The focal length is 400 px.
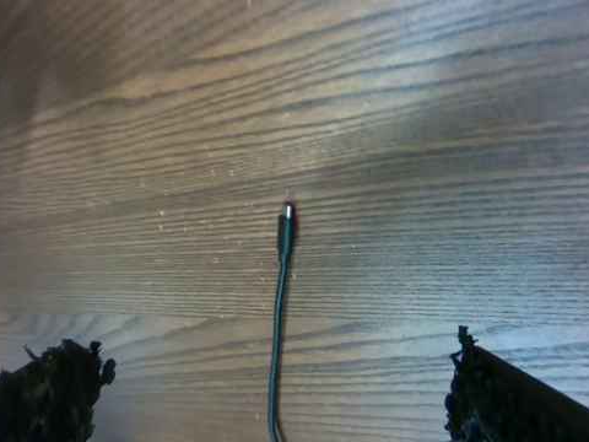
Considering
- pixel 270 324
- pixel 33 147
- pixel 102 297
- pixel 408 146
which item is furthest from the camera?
pixel 102 297

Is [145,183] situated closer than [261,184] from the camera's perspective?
No

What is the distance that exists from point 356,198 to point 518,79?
0.280 feet

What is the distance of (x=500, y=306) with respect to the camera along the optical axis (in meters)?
0.194

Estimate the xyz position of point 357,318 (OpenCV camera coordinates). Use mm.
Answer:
(36, 56, 229)

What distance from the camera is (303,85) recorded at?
19.6 cm

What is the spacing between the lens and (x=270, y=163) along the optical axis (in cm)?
21.7

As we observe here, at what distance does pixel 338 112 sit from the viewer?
194 millimetres

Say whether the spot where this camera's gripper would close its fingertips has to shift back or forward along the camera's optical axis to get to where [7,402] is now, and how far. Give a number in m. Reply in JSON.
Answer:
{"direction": "back", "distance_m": 0.032}

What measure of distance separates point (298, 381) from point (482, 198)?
0.535 ft

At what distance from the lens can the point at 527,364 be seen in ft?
0.653

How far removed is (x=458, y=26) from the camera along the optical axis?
0.163m

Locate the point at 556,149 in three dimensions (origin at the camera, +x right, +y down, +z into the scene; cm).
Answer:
(10.6, -2.9, 16.4)

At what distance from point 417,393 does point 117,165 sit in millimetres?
236

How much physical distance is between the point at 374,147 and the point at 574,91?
80mm

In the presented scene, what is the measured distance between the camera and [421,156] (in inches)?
7.31

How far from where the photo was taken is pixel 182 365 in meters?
0.306

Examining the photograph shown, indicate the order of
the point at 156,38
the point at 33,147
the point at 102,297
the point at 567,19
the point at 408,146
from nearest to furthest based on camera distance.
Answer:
the point at 567,19 < the point at 408,146 < the point at 156,38 < the point at 33,147 < the point at 102,297

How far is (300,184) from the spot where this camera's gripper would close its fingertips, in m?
0.132

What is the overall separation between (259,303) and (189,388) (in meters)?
0.116

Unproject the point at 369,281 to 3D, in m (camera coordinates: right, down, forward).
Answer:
(0.041, 0.033, 0.218)

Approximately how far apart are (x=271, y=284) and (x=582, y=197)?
0.161 metres

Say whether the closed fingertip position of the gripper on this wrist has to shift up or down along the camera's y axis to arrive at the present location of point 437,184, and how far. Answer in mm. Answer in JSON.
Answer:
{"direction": "up", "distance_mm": 51}

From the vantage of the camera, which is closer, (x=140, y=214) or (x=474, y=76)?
(x=474, y=76)

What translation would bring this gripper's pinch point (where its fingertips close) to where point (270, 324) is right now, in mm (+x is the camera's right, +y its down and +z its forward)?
(-12, 32, 161)

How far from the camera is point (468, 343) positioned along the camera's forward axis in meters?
0.207

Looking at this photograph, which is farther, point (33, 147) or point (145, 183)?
point (33, 147)
